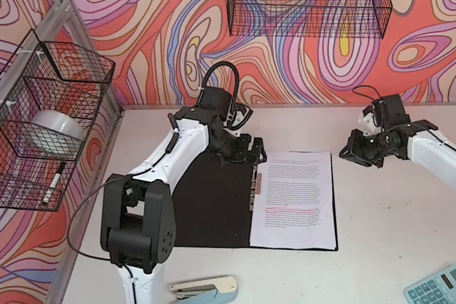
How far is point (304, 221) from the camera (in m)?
0.960
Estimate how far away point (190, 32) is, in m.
1.075
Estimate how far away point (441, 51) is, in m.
1.136
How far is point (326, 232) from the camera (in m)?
0.939
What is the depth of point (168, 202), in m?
0.547
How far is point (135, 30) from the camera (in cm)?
106.5
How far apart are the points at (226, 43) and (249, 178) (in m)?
0.407
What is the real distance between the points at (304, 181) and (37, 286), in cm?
69.0
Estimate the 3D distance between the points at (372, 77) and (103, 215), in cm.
92.7
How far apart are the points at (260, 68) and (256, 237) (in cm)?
52.8
